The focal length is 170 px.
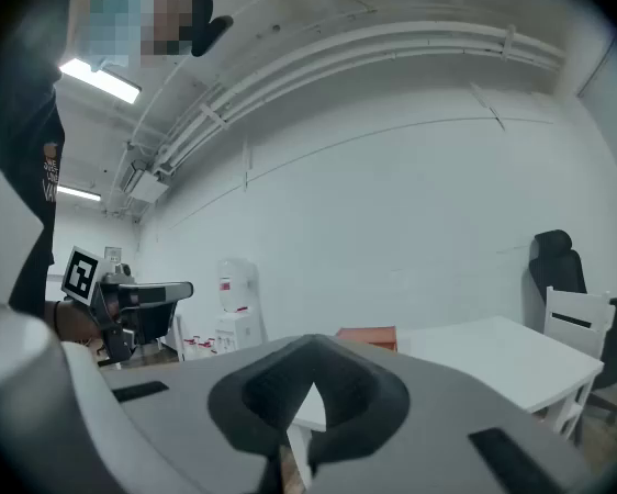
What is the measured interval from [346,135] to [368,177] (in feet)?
1.531

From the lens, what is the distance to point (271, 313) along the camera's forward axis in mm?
1313

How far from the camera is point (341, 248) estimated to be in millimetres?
1130

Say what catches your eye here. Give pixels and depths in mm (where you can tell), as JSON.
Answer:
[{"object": "water dispenser", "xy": [233, 311]}, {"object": "box", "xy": [366, 336], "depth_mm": 581}, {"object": "table", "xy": [485, 348]}]

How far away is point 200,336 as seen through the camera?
174.3 centimetres

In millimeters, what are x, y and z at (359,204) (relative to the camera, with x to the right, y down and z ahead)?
(356, -300, 1115)

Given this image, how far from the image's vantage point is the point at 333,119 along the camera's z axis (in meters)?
1.316

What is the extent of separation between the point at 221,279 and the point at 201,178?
68.67 inches

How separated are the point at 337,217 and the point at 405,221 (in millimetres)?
468

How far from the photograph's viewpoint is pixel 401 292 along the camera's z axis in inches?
36.32

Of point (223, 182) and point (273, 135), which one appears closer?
point (273, 135)

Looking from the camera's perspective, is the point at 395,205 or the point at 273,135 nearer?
the point at 395,205

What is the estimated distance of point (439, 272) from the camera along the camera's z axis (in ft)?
2.739

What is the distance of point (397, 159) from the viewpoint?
1030 mm

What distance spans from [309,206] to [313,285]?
0.609 m

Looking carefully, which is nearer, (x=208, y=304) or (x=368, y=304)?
(x=368, y=304)

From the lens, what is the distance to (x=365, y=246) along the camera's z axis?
106.3cm

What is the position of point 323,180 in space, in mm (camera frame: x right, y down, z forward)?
(113, -528, 1263)
